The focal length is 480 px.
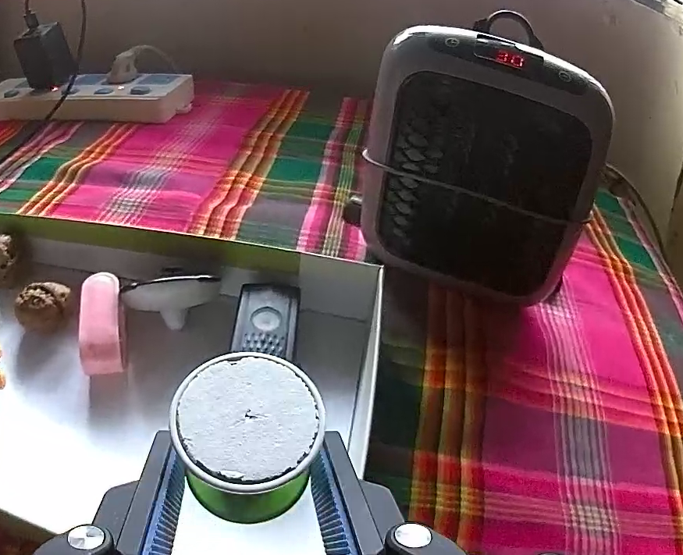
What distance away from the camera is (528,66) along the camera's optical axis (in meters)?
0.188

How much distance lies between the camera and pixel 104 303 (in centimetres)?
18.9

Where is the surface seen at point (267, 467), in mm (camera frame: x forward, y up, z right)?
(91, -38, -14)

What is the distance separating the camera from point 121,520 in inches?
2.92

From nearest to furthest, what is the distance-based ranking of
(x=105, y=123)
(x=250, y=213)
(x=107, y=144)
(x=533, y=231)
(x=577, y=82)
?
1. (x=577, y=82)
2. (x=533, y=231)
3. (x=250, y=213)
4. (x=107, y=144)
5. (x=105, y=123)

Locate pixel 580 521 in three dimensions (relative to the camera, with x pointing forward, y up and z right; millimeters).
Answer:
(167, -97, 107)

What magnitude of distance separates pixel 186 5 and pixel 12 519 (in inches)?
21.55

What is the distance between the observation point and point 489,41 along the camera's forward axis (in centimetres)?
19.4

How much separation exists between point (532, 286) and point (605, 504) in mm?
112

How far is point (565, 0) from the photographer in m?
0.434

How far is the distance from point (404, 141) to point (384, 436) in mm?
132

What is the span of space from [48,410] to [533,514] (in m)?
0.208

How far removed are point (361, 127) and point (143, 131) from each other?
0.194 m

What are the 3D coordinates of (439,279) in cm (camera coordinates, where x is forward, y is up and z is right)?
(25.2, -0.1, 5.2)

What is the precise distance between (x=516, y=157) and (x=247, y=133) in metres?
0.254

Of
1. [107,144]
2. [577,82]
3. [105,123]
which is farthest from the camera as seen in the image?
[105,123]

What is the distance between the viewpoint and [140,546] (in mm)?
67

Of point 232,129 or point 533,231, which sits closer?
point 533,231

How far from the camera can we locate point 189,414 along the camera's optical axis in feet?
0.314

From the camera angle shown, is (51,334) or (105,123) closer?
(51,334)

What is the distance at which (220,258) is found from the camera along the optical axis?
220mm

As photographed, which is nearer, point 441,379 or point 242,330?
point 242,330

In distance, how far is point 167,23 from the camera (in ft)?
1.607
